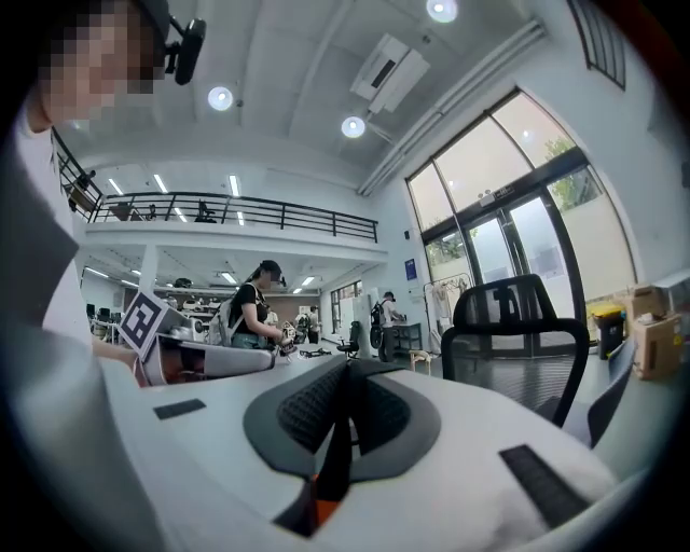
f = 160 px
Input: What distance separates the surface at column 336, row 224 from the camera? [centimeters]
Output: Around 412.6 cm.
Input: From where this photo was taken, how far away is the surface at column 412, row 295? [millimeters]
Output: 3415 mm, roughly.
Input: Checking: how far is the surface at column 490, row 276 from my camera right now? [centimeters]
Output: Depth: 223.5 cm.
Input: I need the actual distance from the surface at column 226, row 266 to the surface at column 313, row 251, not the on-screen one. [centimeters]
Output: They're about 284.2 cm apart.
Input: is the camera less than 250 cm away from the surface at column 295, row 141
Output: No
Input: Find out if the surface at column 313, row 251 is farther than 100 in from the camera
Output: Yes
